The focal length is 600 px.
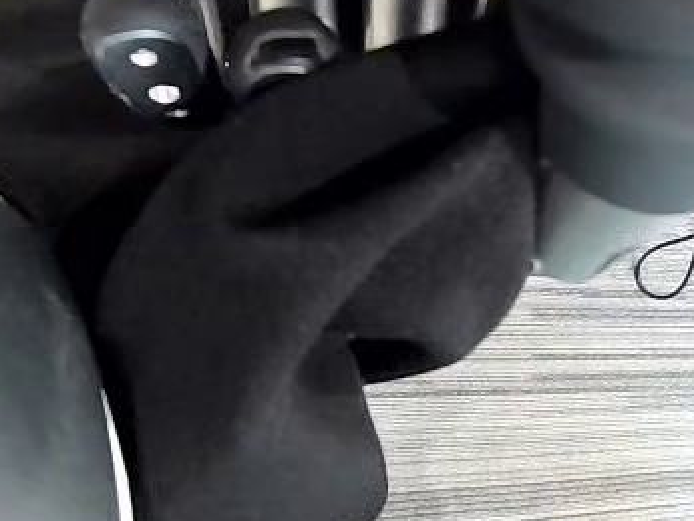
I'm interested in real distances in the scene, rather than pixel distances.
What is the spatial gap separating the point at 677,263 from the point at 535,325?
25.4 cm

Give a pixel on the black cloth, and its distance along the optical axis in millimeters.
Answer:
(259, 293), 86 millimeters

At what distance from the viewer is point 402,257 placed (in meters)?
0.091

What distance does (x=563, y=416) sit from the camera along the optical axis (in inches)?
32.64

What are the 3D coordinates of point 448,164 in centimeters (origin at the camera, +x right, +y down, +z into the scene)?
(1.4, -1.4, 8.4)

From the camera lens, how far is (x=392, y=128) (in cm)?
8.5

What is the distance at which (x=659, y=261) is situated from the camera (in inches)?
34.79

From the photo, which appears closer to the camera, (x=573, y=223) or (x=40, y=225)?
(x=573, y=223)

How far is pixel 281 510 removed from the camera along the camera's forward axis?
10.7 centimetres

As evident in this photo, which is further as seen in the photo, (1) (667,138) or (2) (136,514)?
(2) (136,514)

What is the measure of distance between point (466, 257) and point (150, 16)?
6.2 cm

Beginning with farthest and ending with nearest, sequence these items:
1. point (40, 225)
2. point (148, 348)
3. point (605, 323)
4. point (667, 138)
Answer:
point (605, 323)
point (40, 225)
point (148, 348)
point (667, 138)

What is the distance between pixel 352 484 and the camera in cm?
11.5

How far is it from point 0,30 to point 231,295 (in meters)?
0.117

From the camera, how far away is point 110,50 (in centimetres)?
9.1

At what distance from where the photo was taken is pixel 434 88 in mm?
84

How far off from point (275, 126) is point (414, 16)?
0.039 metres

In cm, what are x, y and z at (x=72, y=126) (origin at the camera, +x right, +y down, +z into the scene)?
(-7.0, -3.4, 14.7)
